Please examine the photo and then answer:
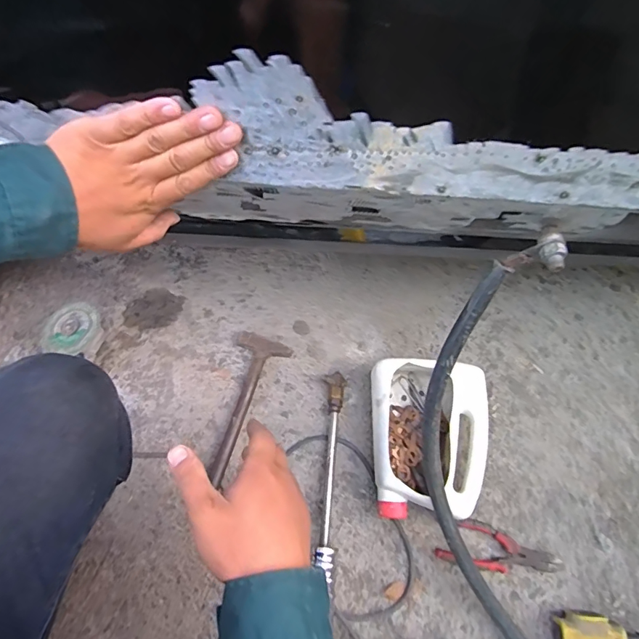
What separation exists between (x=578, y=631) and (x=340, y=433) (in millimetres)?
407

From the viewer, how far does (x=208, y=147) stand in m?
0.352

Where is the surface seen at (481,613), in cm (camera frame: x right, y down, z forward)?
(22.8, 41.5, 62.8)

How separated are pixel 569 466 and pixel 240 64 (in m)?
0.737

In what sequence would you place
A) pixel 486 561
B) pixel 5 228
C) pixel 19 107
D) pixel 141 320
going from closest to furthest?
pixel 5 228, pixel 19 107, pixel 486 561, pixel 141 320

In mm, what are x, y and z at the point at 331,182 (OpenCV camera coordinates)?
(11, -121, 392)

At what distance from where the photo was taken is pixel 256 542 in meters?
0.323

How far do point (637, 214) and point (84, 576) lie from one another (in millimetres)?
834

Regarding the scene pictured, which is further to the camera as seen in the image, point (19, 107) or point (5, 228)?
point (19, 107)

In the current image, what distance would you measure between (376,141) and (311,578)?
1.085ft

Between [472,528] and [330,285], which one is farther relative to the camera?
[330,285]

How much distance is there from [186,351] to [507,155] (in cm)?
61.2

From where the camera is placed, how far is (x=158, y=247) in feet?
2.862

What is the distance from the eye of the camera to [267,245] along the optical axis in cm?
85.9

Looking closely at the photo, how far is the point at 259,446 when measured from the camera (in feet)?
1.258

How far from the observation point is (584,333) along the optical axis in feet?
2.638

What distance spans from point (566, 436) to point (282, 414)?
0.472m

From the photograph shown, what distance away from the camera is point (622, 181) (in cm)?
37.4

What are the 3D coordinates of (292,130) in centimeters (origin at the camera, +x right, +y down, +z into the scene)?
(-2.2, -15.0, 35.2)

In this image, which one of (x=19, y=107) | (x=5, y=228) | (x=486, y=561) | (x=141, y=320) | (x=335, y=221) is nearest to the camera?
(x=5, y=228)

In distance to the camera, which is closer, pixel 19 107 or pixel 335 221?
pixel 19 107

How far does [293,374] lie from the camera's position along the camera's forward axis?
77.4cm

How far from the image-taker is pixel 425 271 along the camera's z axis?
33.56 inches
